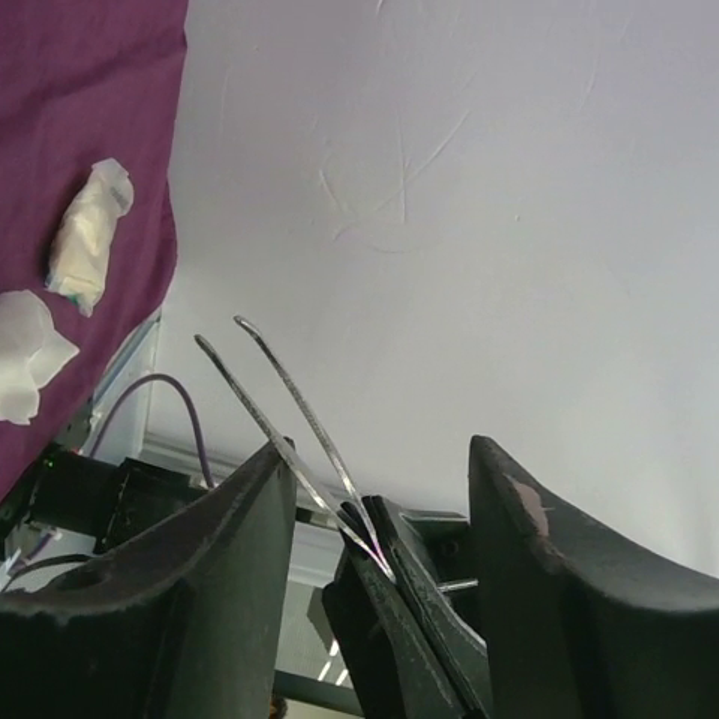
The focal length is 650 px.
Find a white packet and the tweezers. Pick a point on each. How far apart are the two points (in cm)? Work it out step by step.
White packet: pixel (101, 202), depth: about 46.4 cm
Tweezers: pixel (361, 535), depth: about 16.8 cm
Gap in the image plane: about 25.5 cm
Depth gap = 46.4 - 16.8 = 29.6 cm
Straight-line distance = sqrt(gap in the image plane^2 + depth gap^2) = sqrt(25.5^2 + 29.6^2) = 39.1 cm
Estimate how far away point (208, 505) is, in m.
0.099
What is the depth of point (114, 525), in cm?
51.5
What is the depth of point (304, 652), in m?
0.707
